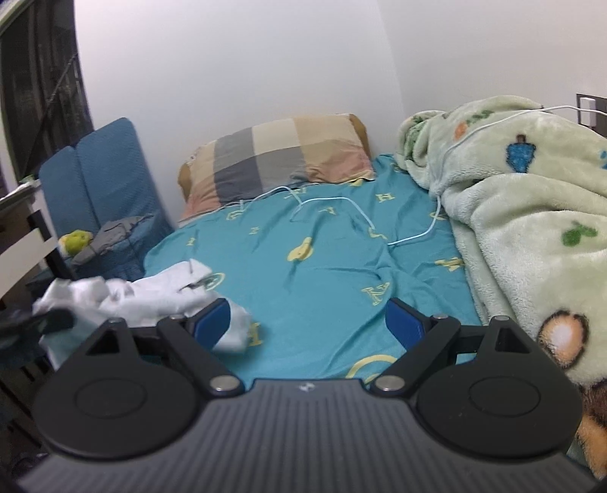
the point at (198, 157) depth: 1097 millimetres.
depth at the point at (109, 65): 978 millimetres.
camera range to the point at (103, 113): 1077 millimetres.
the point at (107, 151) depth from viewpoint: 1101 millimetres.
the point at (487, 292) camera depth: 271 millimetres.
